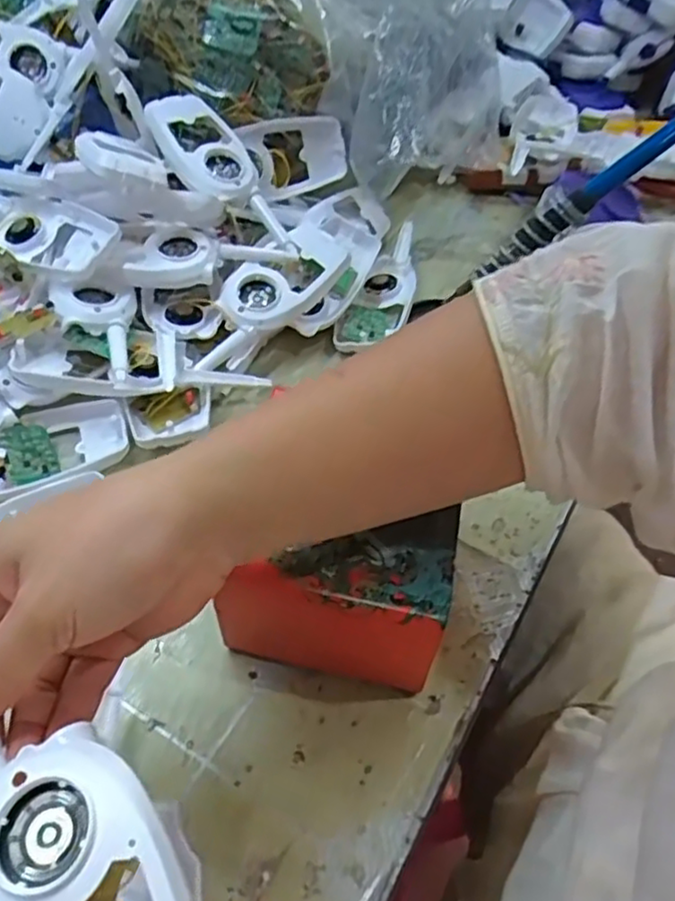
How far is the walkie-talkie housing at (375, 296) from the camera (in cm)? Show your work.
Edge pixels: (412, 226), (334, 347)
True span ≈ 11.7 cm
Apparent span = √((412 - 334)² + (347 - 226)²) = 144 px
Focal length ≈ 670 px
Distance = focal length × true span / apparent span = 670 × 11.7 / 144 = 54.4 cm
